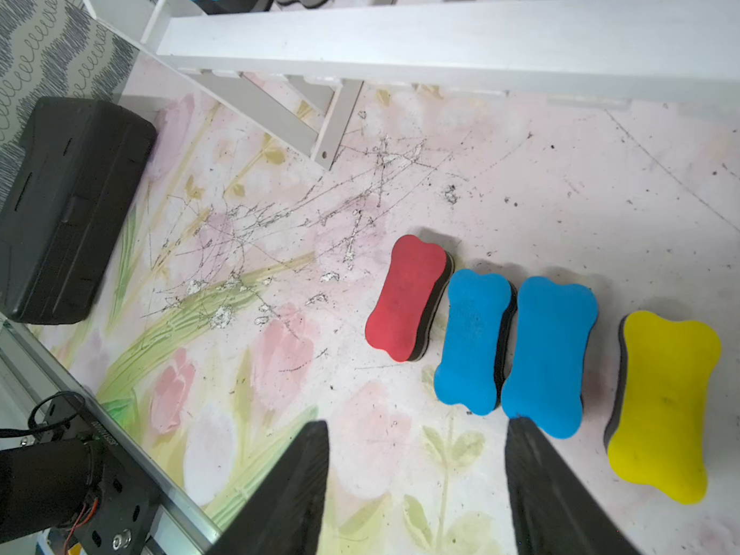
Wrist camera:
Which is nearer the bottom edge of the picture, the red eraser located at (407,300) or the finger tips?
the finger tips
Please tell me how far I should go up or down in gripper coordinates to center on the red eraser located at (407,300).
down 48 millimeters
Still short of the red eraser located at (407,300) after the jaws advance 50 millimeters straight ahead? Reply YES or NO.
YES
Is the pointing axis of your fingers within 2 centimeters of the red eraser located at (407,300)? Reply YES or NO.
NO
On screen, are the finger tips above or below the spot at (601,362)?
below
